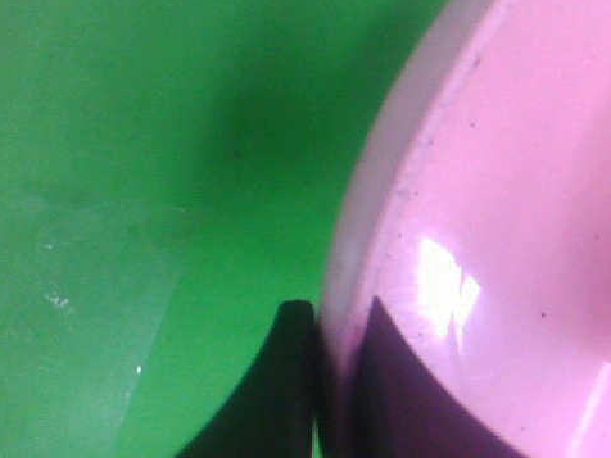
The surface at (x=250, y=67) lies at a distance from the surface at (x=425, y=290) of about 11.2 cm.
In this photo, of the surface at (x=202, y=362) and the surface at (x=86, y=125), the more distant one is the surface at (x=202, y=362).
Between the surface at (x=425, y=290) and the surface at (x=524, y=394), the one that lies farther from the camera is the surface at (x=524, y=394).
The segment joining the surface at (x=202, y=362) and the surface at (x=524, y=394) has a length of 11.7 cm.
Of the surface at (x=250, y=67) and the surface at (x=546, y=139), the camera is closer to the surface at (x=546, y=139).
The depth at the surface at (x=26, y=159) is 19.2 cm.
The straight-line distance between the surface at (x=86, y=125) and the surface at (x=546, y=139) is 13.3 cm.
